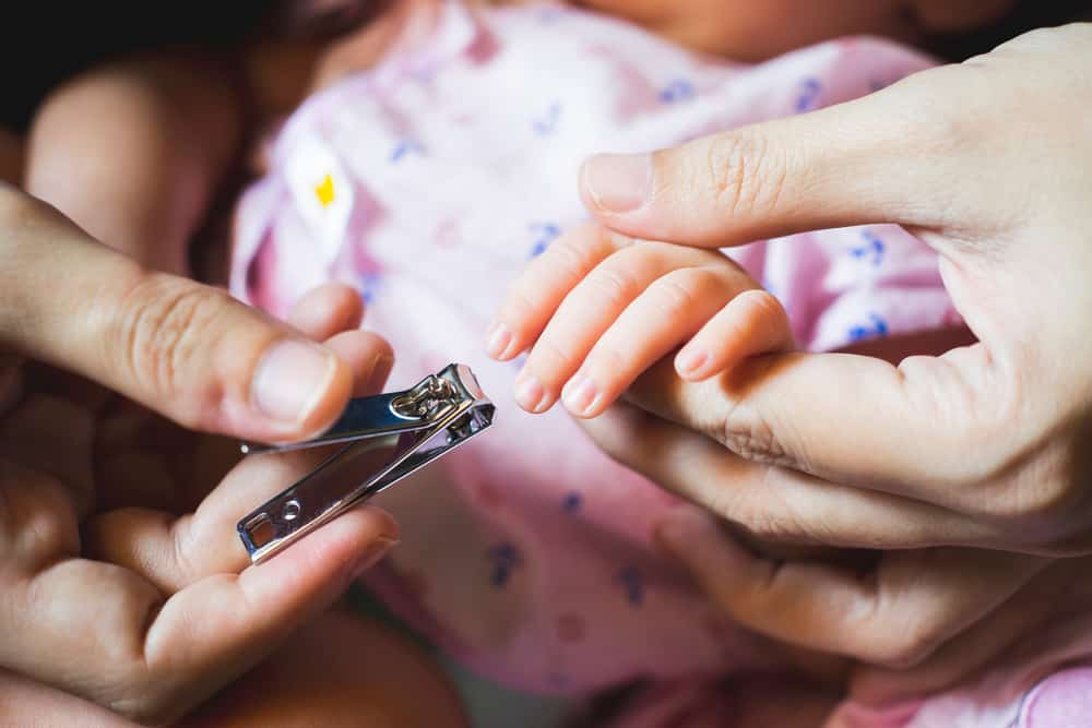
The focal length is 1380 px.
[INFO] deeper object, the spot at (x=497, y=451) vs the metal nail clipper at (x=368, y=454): the spot at (x=497, y=451)
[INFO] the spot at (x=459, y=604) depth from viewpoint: 0.337 metres
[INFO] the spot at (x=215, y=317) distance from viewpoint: 0.232 metres
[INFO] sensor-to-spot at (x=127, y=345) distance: 0.230 metres
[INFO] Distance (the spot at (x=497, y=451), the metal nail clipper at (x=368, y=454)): 0.062 metres
